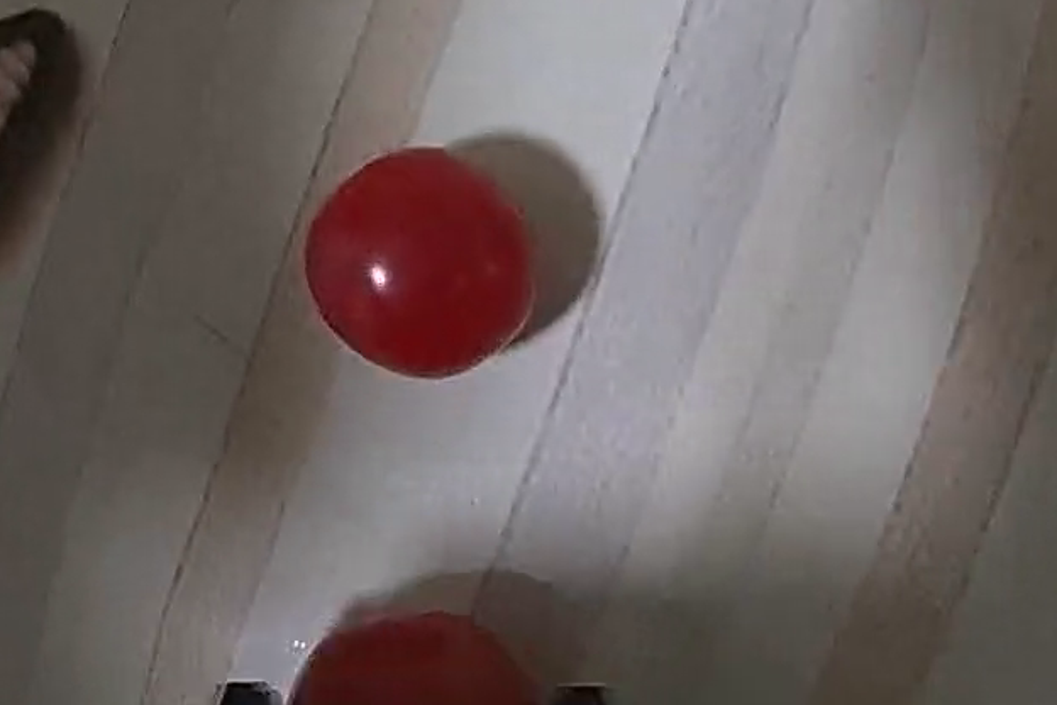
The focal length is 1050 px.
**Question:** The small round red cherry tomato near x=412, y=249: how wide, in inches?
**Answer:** 0.9

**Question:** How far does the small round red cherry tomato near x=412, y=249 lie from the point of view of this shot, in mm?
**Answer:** 112

